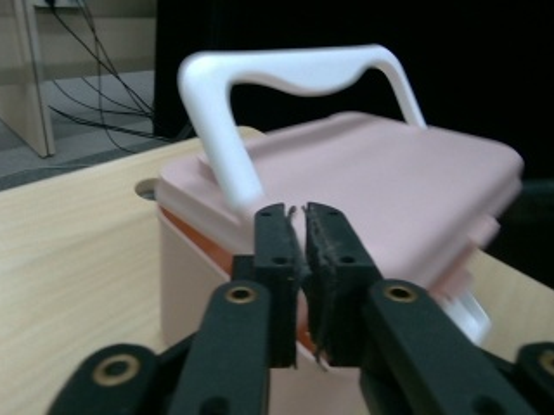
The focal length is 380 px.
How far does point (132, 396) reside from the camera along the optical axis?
0.162ft

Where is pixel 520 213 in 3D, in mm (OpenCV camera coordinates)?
(169, 4, 264)

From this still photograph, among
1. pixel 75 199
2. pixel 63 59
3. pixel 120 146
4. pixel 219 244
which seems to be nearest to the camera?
pixel 219 244

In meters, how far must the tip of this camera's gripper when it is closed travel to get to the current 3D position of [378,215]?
0.067

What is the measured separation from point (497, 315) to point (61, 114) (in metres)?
1.991

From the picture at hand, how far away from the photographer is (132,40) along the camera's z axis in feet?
4.955

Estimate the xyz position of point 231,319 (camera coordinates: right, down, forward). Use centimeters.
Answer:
(-0.8, 1.9, 6.3)

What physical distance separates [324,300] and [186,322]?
0.627 feet

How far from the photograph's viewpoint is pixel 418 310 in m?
0.064

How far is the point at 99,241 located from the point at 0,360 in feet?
0.437

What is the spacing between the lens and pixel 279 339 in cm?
7.8

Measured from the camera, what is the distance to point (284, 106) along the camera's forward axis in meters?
1.376

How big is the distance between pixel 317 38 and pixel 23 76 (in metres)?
1.063

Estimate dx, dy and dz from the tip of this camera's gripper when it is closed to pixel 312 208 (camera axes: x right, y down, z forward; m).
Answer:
(0.004, -0.007, -0.003)

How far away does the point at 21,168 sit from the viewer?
1.415 m

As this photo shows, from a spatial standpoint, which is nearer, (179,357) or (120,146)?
(179,357)

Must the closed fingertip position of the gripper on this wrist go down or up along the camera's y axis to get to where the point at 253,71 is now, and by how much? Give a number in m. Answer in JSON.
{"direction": "up", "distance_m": 0.071}

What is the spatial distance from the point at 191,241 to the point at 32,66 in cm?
149.7

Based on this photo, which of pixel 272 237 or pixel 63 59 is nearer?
pixel 272 237

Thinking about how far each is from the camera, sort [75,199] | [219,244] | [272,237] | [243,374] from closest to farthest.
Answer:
[243,374] < [272,237] < [219,244] < [75,199]

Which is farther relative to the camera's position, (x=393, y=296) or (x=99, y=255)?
(x=99, y=255)

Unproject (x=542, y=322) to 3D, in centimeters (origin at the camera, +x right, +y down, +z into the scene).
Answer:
(27.5, 11.9, 39.4)

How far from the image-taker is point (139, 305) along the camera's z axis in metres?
0.312

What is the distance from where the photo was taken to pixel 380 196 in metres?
0.185

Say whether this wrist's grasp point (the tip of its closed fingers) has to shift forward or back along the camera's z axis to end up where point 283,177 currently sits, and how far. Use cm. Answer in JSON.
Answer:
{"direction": "forward", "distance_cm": 8.3}

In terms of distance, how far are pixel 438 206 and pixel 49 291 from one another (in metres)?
0.302

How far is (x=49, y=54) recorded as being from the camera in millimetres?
1345
